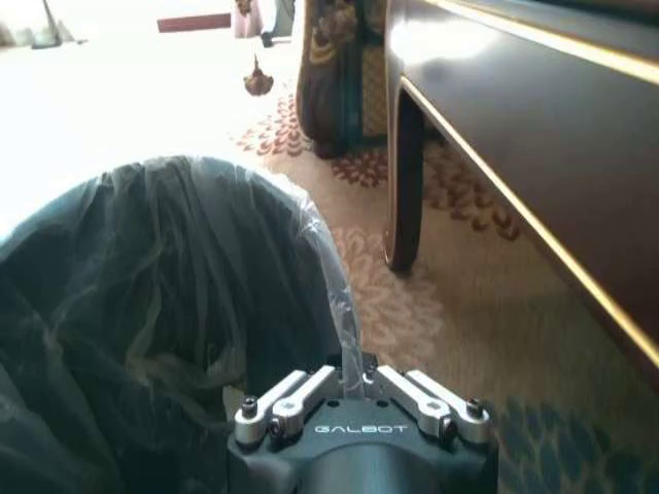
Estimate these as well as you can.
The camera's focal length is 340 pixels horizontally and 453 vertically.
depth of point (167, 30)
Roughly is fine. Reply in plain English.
3112 mm, roughly.

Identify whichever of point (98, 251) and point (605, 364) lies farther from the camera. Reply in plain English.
Point (605, 364) is farther.

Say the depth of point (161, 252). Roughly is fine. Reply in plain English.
Point (161, 252) sits about 212 mm away.

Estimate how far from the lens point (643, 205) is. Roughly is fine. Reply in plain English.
Estimated at 177 mm.

